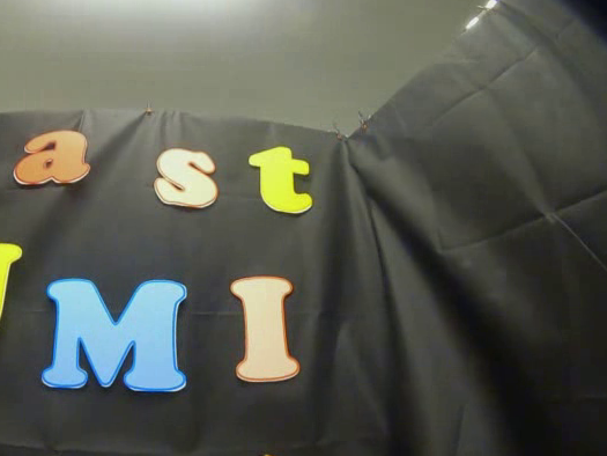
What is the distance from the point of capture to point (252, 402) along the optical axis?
0.73 metres

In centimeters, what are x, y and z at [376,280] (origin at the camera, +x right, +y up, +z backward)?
(21.2, -15.5, -104.1)

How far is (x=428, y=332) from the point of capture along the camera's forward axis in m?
0.87

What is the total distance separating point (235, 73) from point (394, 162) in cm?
140.4

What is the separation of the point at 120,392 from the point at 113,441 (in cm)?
12.5

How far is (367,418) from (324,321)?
0.30m

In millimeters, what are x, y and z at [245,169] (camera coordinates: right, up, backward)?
(-165, 202, -1120)

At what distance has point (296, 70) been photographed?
2097 mm

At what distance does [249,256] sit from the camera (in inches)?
37.03

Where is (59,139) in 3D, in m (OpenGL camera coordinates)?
(-0.717, 0.363, -0.964)

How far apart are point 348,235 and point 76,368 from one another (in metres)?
0.84

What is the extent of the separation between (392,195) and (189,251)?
639mm

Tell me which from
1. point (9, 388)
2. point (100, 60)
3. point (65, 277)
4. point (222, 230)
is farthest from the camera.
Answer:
point (100, 60)

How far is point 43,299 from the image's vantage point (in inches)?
26.66

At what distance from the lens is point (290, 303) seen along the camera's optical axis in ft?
2.98

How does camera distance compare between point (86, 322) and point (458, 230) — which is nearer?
point (86, 322)

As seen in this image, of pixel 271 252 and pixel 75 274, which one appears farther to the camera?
pixel 271 252

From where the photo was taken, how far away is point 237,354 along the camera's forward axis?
782 mm

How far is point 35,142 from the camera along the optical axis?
3.042ft

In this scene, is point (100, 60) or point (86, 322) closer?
point (86, 322)

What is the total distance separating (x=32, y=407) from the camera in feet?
1.75

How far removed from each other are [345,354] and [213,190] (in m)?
0.61

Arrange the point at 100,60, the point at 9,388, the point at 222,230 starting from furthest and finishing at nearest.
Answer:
the point at 100,60, the point at 222,230, the point at 9,388
